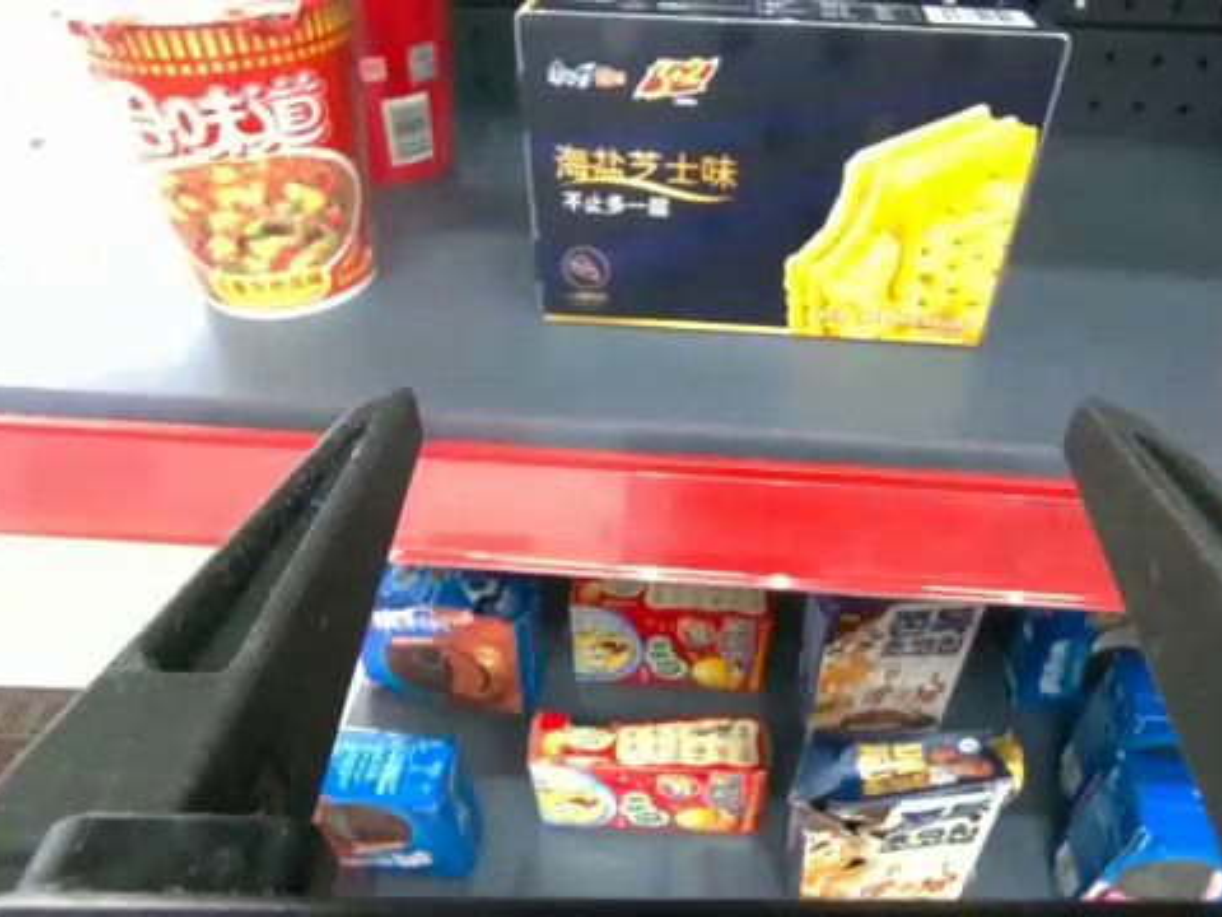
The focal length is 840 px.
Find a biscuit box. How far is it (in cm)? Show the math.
Position in the image: (782, 149)
Opposite edges: (529, 155), (1027, 178)
Span in pixels = sqrt((1027 - 529)^2 + (178 - 155)^2) = 499 px
True span ≈ 14.9 cm
Depth = focal length * true span / span in pixels = 840 * 14.9 / 499 = 25.1 cm
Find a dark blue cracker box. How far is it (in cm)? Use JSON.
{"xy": [398, 811], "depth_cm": 47.9}
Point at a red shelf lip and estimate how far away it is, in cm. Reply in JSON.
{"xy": [899, 533], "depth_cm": 23.9}
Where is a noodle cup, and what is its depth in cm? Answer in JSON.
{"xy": [227, 75], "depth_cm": 23.7}
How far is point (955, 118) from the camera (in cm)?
23.3
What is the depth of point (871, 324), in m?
0.276
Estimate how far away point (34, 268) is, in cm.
31.0
